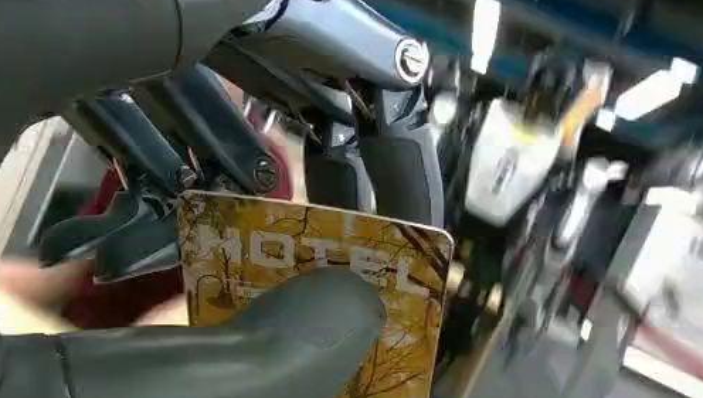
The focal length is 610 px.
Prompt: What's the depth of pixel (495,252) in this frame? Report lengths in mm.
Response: 2054

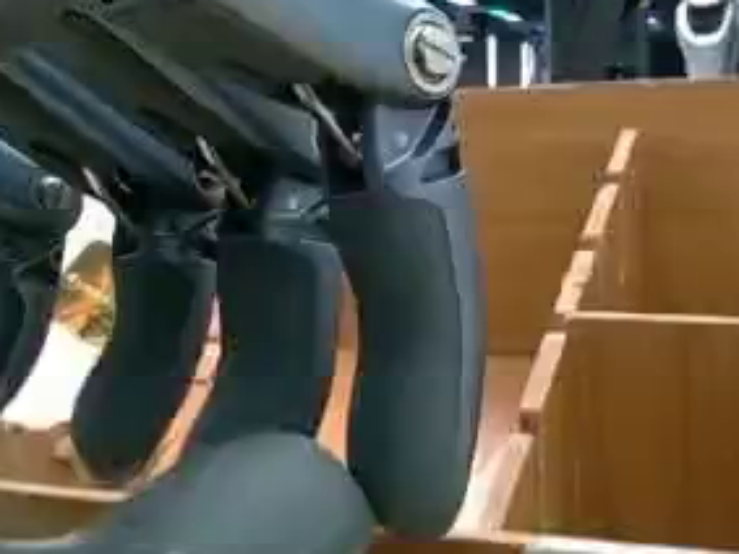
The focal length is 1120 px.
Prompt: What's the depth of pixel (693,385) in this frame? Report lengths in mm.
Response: 175

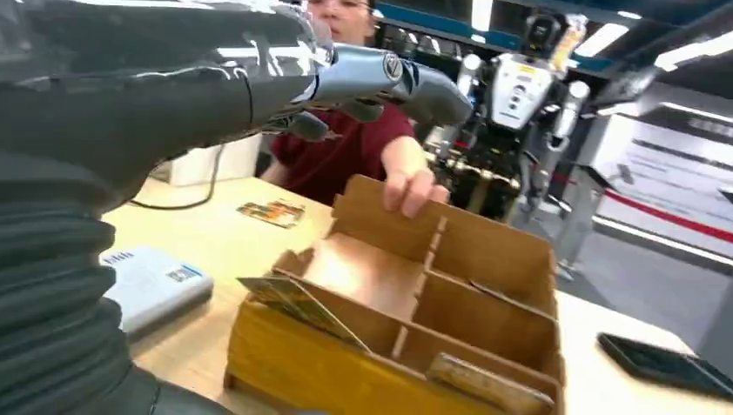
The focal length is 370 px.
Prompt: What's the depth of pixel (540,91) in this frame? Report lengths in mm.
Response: 1824

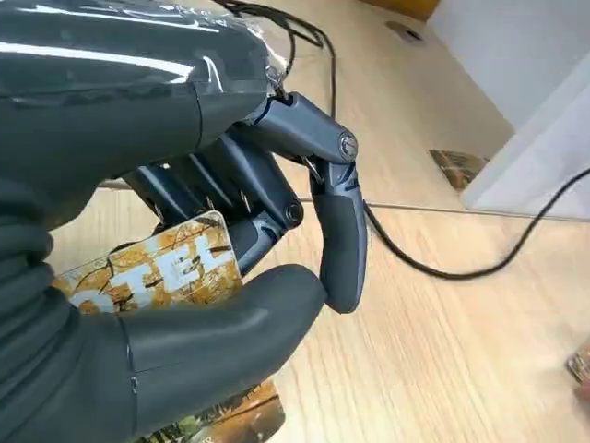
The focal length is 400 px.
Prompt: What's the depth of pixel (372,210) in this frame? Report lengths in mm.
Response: 294

